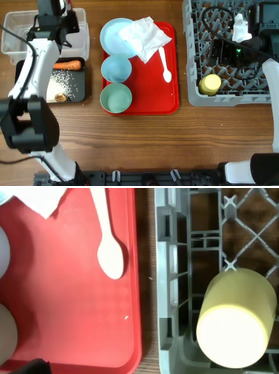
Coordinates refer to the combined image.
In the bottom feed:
Determine the left-right offset of the yellow cup seen at x=235, y=318 from the fingertips.
[A] left 0.052 metres
[B] right 0.052 metres

B

Looking at this photo, what's the depth of the yellow cup seen at x=235, y=318?
[A] 0.147 metres
[B] 0.212 metres

B

